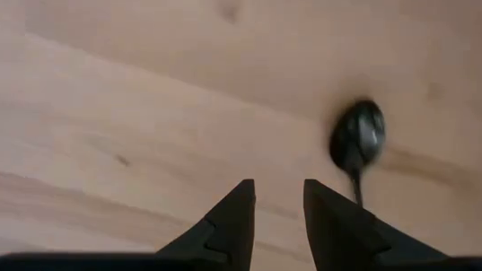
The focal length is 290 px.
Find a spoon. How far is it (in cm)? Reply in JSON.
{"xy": [357, 139], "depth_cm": 18.6}
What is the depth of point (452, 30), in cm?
19.4
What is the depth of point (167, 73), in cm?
19.5
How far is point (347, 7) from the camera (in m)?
0.191
